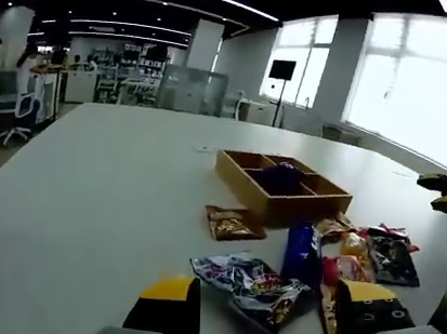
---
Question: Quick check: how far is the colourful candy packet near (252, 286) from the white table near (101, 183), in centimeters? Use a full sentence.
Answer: distance from the colourful candy packet near (252, 286) to the white table near (101, 183) is roughly 28.0 cm

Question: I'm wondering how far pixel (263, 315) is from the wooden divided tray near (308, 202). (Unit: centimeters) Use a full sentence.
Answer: The actual distance between the wooden divided tray near (308, 202) and pixel (263, 315) is close to 23.1 cm.

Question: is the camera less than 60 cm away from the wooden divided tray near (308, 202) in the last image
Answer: yep

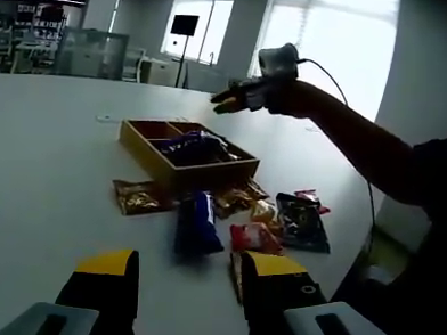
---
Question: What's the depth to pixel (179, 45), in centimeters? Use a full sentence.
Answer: Measured from the camera, pixel (179, 45) is 371.2 cm away.

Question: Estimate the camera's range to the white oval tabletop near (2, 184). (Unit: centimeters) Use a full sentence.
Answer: The range from the camera to the white oval tabletop near (2, 184) is 21.1 cm.

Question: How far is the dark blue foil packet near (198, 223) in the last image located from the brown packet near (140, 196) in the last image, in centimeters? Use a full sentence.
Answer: The estimated distance from the brown packet near (140, 196) in the last image to the dark blue foil packet near (198, 223) in the last image is 10.2 cm.

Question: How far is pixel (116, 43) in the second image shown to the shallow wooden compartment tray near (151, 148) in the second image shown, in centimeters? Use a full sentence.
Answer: In the real scene, pixel (116, 43) in the second image shown and the shallow wooden compartment tray near (151, 148) in the second image shown are separated by 117.5 cm, point to point.

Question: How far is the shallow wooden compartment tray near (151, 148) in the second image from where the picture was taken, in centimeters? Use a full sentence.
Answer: The camera sees the shallow wooden compartment tray near (151, 148) in the second image at a depth of 37.0 cm.

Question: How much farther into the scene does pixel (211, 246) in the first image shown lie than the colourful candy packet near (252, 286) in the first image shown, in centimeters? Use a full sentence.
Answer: The depth of pixel (211, 246) in the first image shown exceeds that of the colourful candy packet near (252, 286) in the first image shown by 8.6 cm.

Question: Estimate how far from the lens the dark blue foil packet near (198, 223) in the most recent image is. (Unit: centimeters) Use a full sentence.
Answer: The image puts the dark blue foil packet near (198, 223) in the most recent image at a depth of 24.5 cm.

